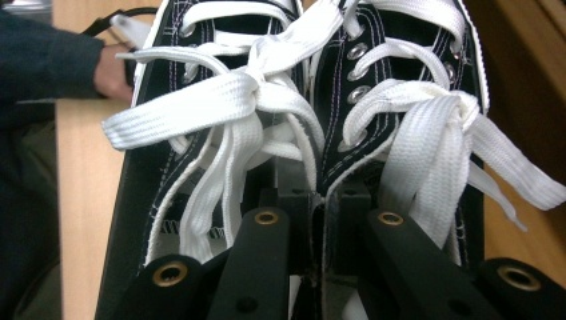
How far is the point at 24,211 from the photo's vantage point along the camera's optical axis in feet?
1.143

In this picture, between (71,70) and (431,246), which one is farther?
(71,70)

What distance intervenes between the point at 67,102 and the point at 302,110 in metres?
0.409

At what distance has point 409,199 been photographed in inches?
3.42

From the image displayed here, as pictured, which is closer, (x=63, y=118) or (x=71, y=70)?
(x=71, y=70)

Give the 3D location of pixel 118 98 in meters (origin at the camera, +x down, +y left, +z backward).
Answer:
(-0.077, 0.205, -0.359)

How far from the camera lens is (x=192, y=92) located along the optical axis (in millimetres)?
83

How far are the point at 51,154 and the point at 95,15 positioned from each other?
0.214 metres

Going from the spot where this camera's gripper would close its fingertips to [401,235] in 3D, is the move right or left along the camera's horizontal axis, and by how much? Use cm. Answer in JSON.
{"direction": "right", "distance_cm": 1.8}

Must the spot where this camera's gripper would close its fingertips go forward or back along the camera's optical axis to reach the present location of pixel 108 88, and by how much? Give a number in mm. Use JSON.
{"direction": "forward", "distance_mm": 237}

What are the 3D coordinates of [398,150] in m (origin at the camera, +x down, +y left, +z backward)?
(-0.003, -0.034, -0.085)

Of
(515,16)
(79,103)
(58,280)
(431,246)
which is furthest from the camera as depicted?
(79,103)

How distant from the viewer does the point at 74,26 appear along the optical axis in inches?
16.36

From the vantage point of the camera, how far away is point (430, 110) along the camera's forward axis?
0.271 ft

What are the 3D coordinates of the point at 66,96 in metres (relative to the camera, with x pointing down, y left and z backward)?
(-0.080, 0.274, -0.364)

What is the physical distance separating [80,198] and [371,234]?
371mm

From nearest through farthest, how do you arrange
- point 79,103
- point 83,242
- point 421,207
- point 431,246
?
point 431,246
point 421,207
point 83,242
point 79,103

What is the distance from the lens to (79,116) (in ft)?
1.216

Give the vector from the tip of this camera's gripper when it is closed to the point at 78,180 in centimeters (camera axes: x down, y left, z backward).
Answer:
(1.9, 25.2, -23.0)

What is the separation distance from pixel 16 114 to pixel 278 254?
0.537 m

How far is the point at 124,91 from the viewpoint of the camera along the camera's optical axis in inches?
13.85

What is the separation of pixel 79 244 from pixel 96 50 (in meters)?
0.224

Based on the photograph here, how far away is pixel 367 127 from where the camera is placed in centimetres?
9.6

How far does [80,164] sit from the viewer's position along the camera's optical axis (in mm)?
349

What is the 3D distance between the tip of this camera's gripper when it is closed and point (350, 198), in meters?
0.036

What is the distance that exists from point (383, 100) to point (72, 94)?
40.0 centimetres

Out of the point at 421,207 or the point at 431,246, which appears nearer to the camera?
the point at 431,246
